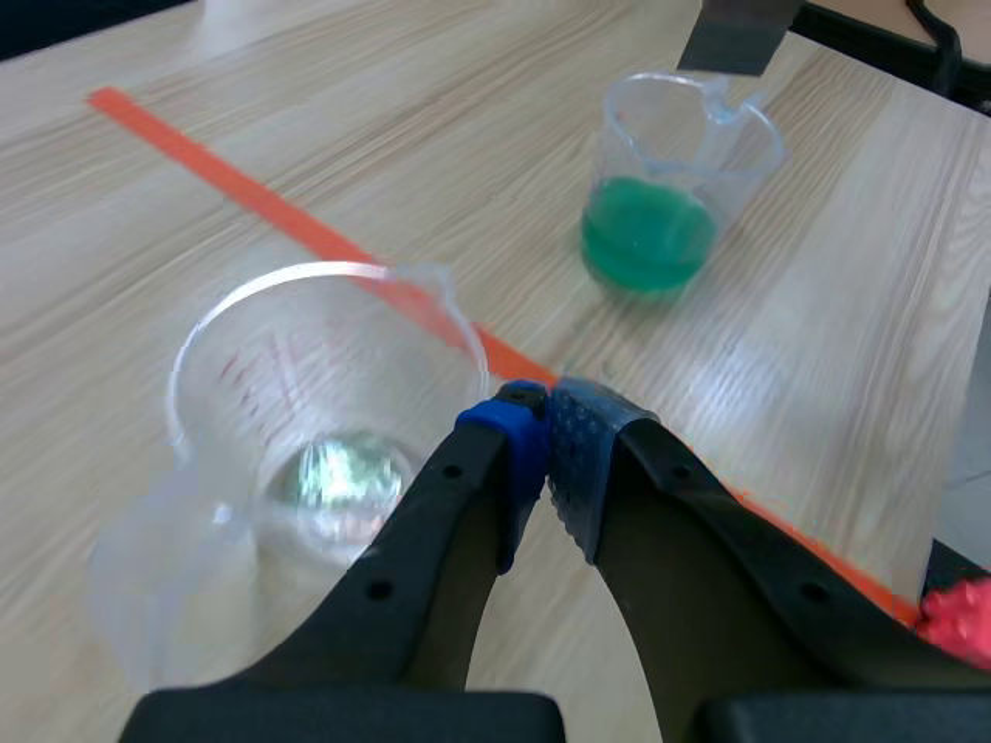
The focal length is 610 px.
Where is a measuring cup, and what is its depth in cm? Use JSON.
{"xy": [635, 243], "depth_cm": 31.8}
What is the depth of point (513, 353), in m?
0.309
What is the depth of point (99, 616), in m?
0.213
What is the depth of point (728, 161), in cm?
33.8
